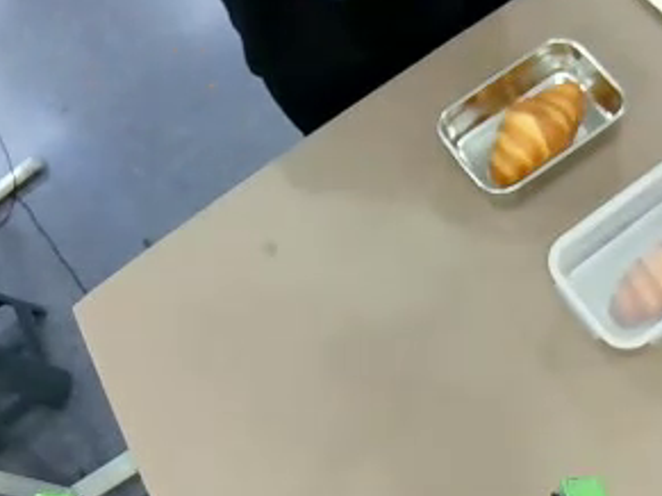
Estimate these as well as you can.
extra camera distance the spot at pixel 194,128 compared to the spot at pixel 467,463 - 145 cm.
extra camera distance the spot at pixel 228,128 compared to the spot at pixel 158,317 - 123 cm.
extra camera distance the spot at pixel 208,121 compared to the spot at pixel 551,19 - 127 cm.
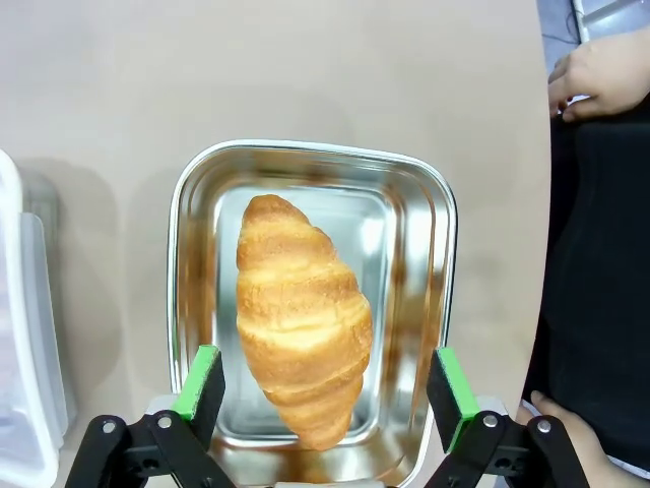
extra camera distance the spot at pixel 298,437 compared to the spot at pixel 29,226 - 8 cm.
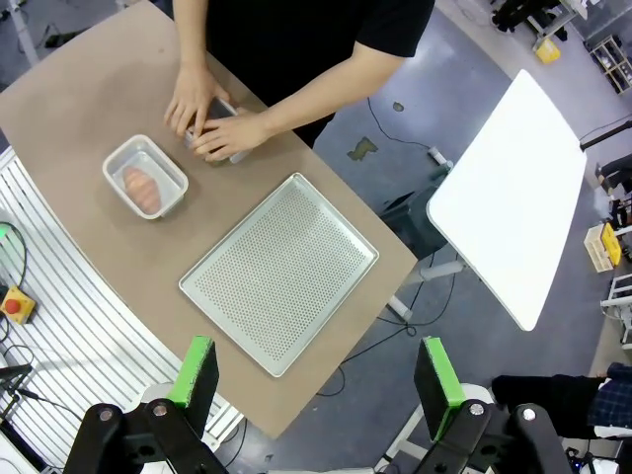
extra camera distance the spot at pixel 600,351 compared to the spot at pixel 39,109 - 182 cm.
